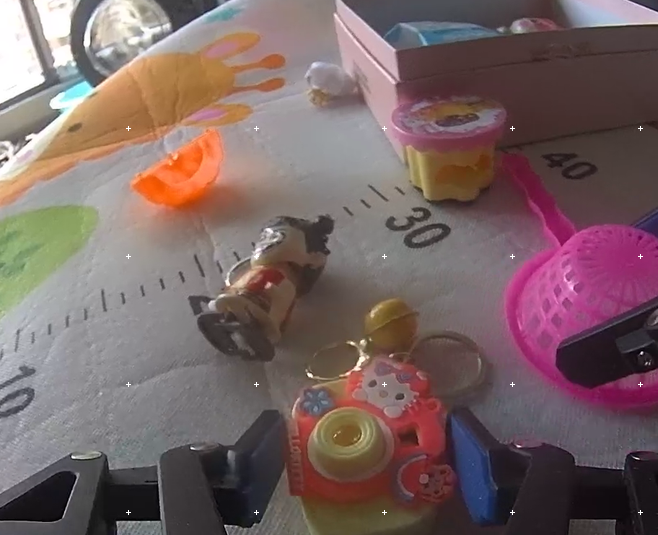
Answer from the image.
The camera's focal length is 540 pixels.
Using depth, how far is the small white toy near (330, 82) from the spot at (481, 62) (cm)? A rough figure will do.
14 cm
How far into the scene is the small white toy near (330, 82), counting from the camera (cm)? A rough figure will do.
37 cm
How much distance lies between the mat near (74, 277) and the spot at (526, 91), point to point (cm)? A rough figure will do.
26 cm
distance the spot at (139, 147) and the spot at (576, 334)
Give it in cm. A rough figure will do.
35 cm
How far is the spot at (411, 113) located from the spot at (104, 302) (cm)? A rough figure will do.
17 cm
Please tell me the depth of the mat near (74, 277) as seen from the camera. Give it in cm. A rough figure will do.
27 cm
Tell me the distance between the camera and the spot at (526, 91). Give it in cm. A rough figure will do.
27 cm
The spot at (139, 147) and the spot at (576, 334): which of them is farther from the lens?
the spot at (139, 147)
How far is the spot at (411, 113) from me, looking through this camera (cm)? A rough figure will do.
25 cm
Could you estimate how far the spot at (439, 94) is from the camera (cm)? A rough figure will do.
27 cm
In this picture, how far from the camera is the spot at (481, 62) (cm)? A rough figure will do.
26 cm
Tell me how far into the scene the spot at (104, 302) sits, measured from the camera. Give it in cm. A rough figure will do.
24 cm
